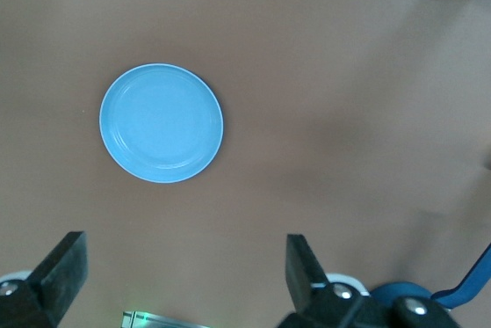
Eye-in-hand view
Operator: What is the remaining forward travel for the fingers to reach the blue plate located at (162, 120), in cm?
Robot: 39.9
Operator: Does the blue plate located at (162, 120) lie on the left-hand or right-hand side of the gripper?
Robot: left
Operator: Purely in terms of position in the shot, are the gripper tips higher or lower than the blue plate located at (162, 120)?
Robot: lower
